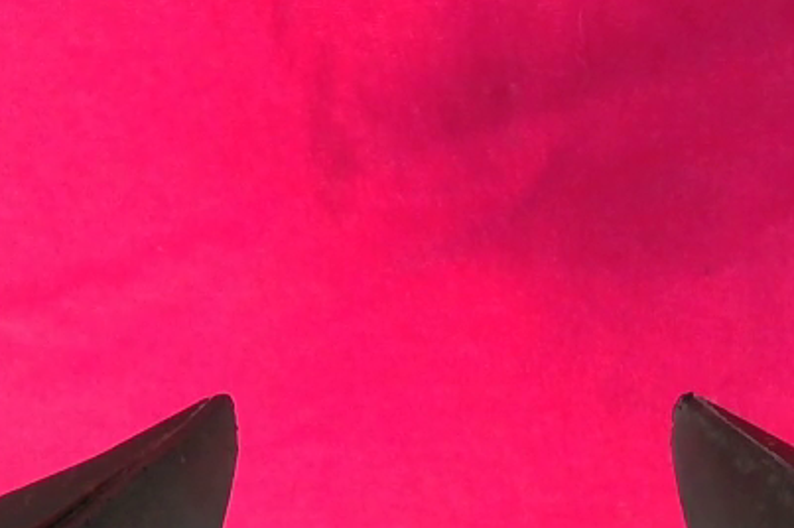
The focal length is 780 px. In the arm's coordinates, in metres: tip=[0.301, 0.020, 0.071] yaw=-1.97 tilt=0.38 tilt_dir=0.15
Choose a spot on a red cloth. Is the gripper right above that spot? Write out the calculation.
Red cloth: pixel (458, 150)
Going straight down, the gripper lands at: (505, 263)
Gap right in the image ≈ -0.013 m
Gap up in the image ≈ 0.030 m
Image right, in the arm's axes = (cos(yaw), sin(yaw)) = (cos(-1.97), sin(-1.97)) = (-0.389, -0.921)
Image up, in the arm's axes = (-sin(yaw), cos(yaw)) = (0.921, -0.389)
Move = gap right × image right + gap up × image up = -0.013 × (-0.389, -0.921) + 0.030 × (0.921, -0.389) = (0.033, 0.000) m
Goal = tip + move = (0.301, 0.020) + (0.033, 0.000) = (0.334, 0.020) m
Length of the move = √(0.033² + 0.000²) = 0.033 m
Lined up (within 0.02 m)? 0.033 ≥ 0.02, so no
